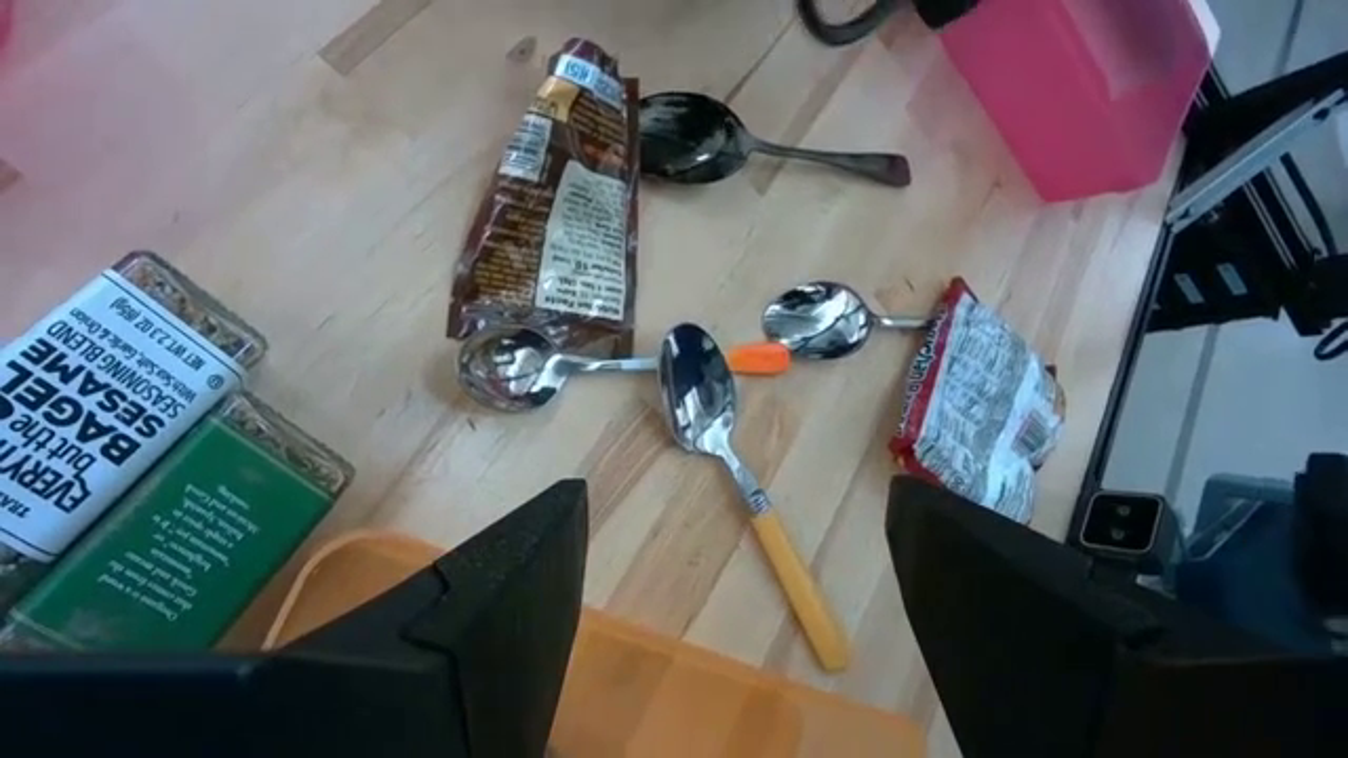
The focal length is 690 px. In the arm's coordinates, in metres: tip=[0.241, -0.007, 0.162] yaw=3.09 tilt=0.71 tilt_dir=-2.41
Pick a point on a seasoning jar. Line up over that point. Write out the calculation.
Seasoning jar: pixel (127, 451)
Spot straight below the gripper: (465, 487)
Error right in the picture ~ -0.099 m
Error up in the picture ~ 0.011 m
Picture right, in the arm's axes = (cos(yaw), sin(yaw)) = (cos(3.09), sin(3.09)) = (-0.999, 0.052)
Picture up, in the arm's axes = (-sin(yaw), cos(yaw)) = (-0.052, -0.999)
Move = error right * picture right + error up * picture up = -0.099 * (-0.999, 0.052) + 0.011 * (-0.052, -0.999) = (0.098, -0.016) m
Goal = tip + move = (0.241, -0.007) + (0.098, -0.016) = (0.339, -0.023) m
Length of the move = sqrt(0.098**2 + (-0.016)**2) = 0.099 m
Lined up already (within 0.02 m)? 0.099 >= 0.02, so no
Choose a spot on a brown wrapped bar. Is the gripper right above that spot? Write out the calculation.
Brown wrapped bar: pixel (552, 201)
Spot straight below the gripper: (465, 487)
Error right in the picture ~ 0.025 m
Error up in the picture ~ 0.114 m
Picture right, in the arm's axes = (cos(yaw), sin(yaw)) = (cos(3.09), sin(3.09)) = (-0.999, 0.052)
Picture up, in the arm's axes = (-sin(yaw), cos(yaw)) = (-0.052, -0.999)
Move = error right * picture right + error up * picture up = 0.025 * (-0.999, 0.052) + 0.114 * (-0.052, -0.999) = (-0.031, -0.113) m
Goal = tip + move = (0.241, -0.007) + (-0.031, -0.113) = (0.210, -0.120) m
Length of the move = sqrt((-0.031)**2 + (-0.113)**2) = 0.117 m
Lined up (within 0.02 m)? 0.117 >= 0.02, so no
